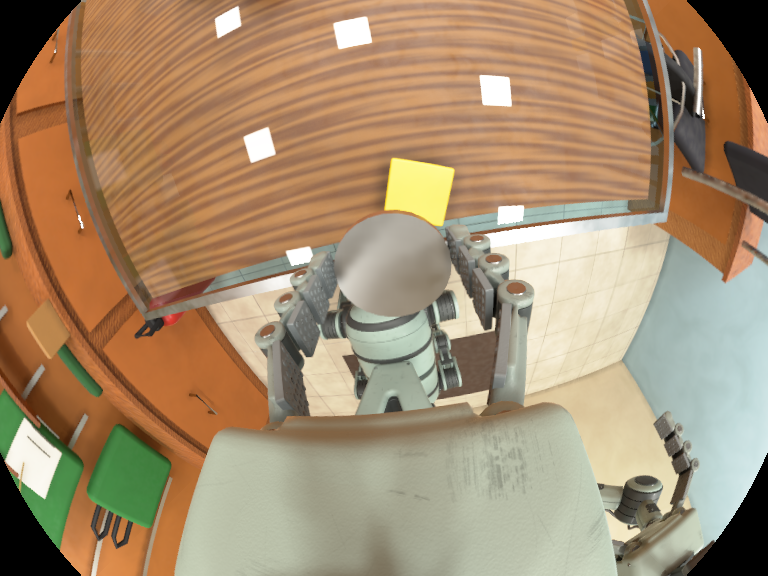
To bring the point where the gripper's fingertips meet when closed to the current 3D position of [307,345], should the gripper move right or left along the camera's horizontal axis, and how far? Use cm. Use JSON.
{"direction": "left", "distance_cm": 3.9}

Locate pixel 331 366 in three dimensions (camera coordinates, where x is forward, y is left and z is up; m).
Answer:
(1.805, 0.395, -0.591)

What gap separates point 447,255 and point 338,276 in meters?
0.071

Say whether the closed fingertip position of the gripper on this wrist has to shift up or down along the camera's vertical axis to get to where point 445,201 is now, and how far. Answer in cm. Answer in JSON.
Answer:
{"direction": "up", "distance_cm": 10.9}

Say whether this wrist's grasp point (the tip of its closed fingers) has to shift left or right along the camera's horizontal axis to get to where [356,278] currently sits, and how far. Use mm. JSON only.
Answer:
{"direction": "left", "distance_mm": 21}

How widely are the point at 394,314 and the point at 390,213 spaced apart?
74mm

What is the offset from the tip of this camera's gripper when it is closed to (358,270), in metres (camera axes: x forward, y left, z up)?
(0.011, 0.020, -0.003)

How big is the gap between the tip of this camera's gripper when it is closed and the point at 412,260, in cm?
1.6

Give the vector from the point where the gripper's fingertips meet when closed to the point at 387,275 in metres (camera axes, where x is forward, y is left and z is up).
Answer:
(0.013, 0.001, -0.006)

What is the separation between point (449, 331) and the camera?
5.187 feet

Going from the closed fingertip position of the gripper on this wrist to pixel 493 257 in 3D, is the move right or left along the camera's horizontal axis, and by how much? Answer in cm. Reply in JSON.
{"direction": "right", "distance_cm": 4.6}

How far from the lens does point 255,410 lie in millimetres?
1757

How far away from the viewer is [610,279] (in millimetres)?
1323

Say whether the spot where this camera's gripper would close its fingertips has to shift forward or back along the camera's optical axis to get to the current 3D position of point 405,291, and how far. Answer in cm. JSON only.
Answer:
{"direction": "forward", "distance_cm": 1.9}

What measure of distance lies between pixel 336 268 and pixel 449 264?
72 mm

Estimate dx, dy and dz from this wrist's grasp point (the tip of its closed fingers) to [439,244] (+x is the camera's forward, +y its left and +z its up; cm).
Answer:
(0.0, -3.0, 1.2)

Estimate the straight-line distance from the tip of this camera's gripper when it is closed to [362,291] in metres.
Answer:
0.032

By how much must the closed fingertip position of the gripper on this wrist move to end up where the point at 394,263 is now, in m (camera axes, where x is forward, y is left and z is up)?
(0.008, -0.003, 0.001)

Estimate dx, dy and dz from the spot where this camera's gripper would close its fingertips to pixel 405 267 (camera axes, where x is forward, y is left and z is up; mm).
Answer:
(9, -10, -1)

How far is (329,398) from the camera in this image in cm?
207.1
